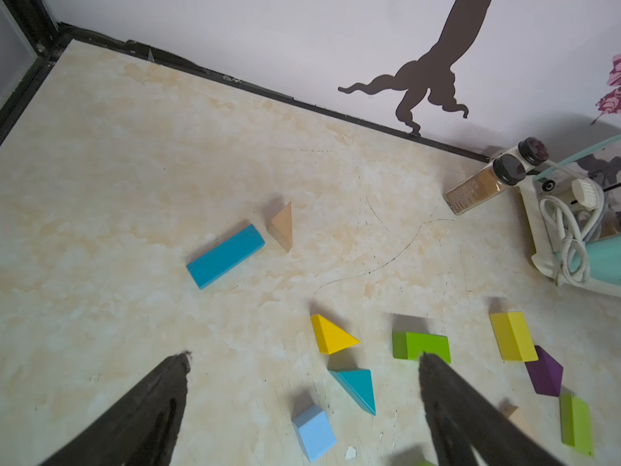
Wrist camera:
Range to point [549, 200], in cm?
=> 42.8 centimetres
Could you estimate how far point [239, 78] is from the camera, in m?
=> 0.433 metres
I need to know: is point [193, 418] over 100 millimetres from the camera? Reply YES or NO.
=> YES
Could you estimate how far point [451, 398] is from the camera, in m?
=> 0.079 metres
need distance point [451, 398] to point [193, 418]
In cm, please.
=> 26.5 centimetres
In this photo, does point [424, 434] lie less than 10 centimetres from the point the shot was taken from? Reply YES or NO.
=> NO
